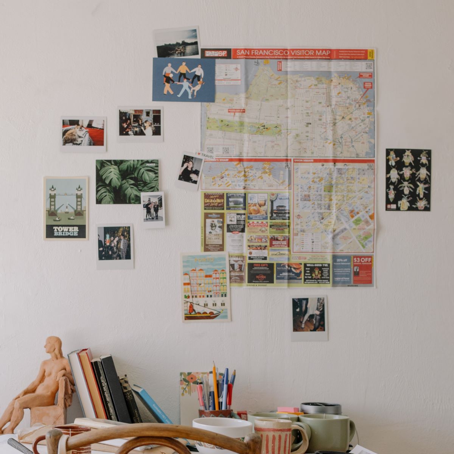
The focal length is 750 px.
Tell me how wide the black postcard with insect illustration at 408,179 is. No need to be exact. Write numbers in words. Eleven centimetres.
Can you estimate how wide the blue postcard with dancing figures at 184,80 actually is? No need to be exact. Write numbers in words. Ten centimetres.
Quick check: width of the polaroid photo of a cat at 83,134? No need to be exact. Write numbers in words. Eleven centimetres.
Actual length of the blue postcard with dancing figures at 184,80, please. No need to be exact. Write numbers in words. Fifteen centimetres.
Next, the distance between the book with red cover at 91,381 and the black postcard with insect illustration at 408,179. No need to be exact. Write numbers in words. Eighty-seven centimetres.
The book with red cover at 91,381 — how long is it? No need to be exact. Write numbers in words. Sixteen centimetres.
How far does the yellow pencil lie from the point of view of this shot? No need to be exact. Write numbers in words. One hundred sixty-eight centimetres.
